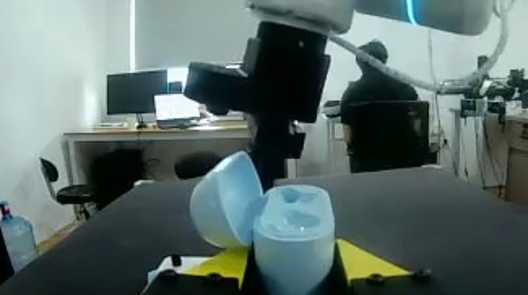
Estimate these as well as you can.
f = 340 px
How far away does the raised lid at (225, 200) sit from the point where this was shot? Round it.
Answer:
11 cm
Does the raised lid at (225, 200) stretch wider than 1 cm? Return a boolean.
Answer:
True
